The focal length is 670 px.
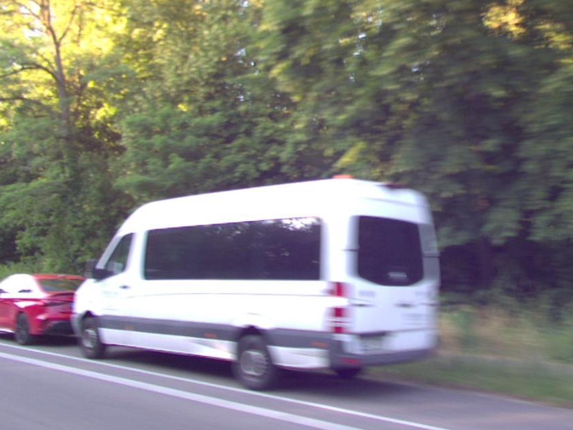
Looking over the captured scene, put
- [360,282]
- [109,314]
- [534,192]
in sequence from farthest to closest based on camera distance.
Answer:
[534,192]
[109,314]
[360,282]

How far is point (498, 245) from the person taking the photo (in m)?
13.1

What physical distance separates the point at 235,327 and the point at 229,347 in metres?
0.29

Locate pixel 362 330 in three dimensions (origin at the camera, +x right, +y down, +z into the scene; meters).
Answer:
(0.88, 1.29, 7.68)

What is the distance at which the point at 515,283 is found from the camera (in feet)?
44.9

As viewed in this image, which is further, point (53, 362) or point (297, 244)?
point (53, 362)

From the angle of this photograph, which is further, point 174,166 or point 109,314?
point 174,166

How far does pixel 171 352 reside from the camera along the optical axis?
390 inches

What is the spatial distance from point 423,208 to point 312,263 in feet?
6.39

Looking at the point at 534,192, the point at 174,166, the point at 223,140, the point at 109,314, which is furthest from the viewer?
the point at 174,166

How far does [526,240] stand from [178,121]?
1404cm

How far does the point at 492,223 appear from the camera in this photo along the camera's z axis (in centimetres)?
1357

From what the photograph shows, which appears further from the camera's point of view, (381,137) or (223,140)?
(223,140)

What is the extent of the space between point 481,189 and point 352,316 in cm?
627

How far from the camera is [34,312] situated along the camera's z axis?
13.7 metres

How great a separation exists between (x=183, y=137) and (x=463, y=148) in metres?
13.9

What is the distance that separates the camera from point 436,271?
28.9 ft

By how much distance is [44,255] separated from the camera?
37.8 meters

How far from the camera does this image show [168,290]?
10.1m

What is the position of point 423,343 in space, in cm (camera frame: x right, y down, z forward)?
(176, 160, 843)

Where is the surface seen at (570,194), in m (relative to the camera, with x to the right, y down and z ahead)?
(5.09, -0.36, 11.65)

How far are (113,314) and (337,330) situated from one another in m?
4.88

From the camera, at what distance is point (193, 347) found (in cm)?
954
